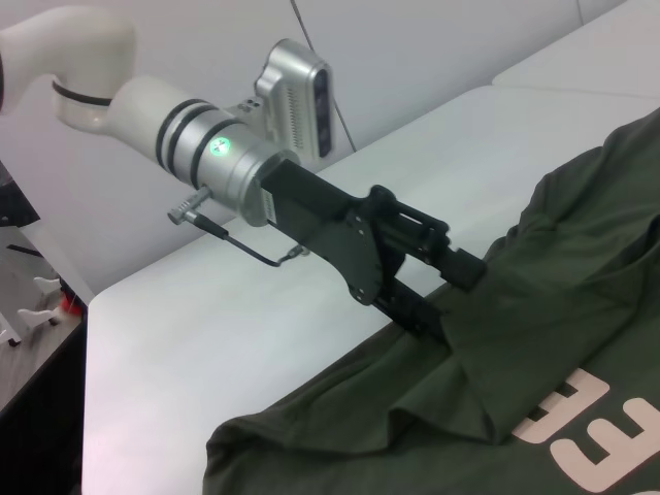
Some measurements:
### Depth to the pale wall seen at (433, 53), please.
863mm

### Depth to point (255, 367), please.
483mm

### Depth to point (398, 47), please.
846mm

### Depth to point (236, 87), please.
793mm

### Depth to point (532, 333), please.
366mm

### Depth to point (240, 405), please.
447mm

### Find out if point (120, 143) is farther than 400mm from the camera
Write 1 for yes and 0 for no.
1

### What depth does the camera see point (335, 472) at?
342mm

